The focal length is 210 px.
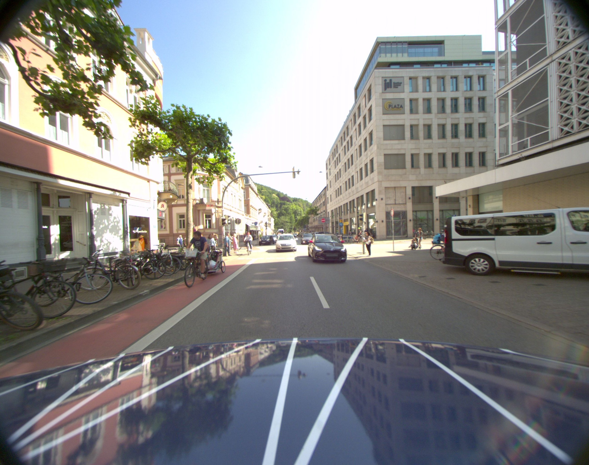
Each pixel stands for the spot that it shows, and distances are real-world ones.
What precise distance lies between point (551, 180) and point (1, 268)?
24442 millimetres

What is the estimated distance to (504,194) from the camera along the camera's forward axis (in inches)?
526

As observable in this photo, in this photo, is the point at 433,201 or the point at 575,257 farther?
the point at 433,201

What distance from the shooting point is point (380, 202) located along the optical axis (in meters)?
30.6

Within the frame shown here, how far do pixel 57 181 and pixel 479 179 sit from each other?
21.3 m

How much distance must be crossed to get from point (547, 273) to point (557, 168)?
6441 millimetres

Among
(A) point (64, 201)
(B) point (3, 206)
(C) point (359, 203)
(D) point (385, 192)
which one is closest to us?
(B) point (3, 206)

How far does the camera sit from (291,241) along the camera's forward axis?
56.2ft

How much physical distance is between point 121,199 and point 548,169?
21.6 metres

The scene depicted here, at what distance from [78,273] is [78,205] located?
850 cm

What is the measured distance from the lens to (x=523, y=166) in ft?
32.5

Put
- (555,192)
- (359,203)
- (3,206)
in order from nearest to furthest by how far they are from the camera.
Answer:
1. (3,206)
2. (555,192)
3. (359,203)

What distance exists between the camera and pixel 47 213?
9.68 meters

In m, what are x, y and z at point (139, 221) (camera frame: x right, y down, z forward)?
(-11.19, -0.97, 14.79)

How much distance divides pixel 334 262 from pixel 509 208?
11.9 meters

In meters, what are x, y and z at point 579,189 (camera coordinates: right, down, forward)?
(13.61, -2.15, 9.91)

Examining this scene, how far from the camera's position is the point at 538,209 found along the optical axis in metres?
11.5

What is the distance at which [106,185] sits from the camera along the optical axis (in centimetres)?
1143

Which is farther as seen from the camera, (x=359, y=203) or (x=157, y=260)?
(x=359, y=203)

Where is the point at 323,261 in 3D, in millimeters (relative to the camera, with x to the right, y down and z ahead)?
(1622, 1531, 11971)

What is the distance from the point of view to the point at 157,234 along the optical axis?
15.5 metres

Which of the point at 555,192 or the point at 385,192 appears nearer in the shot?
the point at 555,192

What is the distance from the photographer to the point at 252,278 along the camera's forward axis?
783 centimetres
